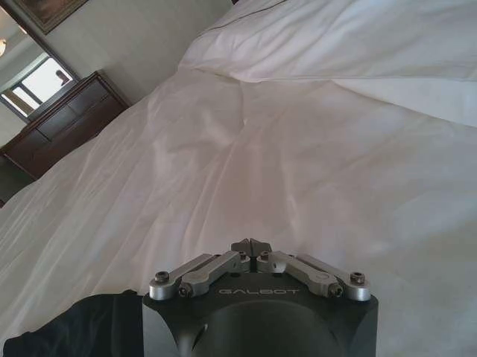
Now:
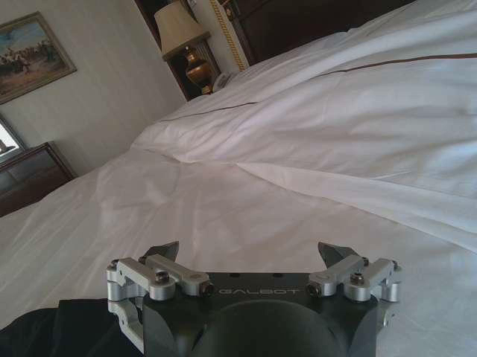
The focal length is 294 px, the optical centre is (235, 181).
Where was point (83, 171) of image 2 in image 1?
[137, 98]
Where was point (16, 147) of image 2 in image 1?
[70, 79]
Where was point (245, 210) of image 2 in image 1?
[374, 165]
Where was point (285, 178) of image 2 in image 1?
[461, 104]
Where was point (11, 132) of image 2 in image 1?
[61, 64]
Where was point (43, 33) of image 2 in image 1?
out of view
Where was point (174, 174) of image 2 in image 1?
[235, 99]
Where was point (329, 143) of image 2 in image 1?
out of view
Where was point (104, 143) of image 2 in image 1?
[152, 65]
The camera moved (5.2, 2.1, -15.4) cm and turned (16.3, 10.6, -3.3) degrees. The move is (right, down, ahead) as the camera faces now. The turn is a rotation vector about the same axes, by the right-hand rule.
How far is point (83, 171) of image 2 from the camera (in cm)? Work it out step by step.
Match in image 1: (137, 98)
Lens distortion: small
With the camera's turn undone = (137, 98) rotated by (-16.3, -10.6, 3.3) degrees = (80, 174)
Disparity in x = 80 - 83 = -3 px, too small to triangulate
Depth ≈ 323.2 cm
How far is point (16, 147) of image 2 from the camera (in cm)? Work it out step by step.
Match in image 1: (70, 79)
Lens distortion: small
With the camera's turn undone = (70, 79) rotated by (-16.3, -10.6, 3.3) degrees = (8, 148)
Disparity in x = 8 - 16 = -8 px, too small to triangulate
Depth ≈ 289.3 cm
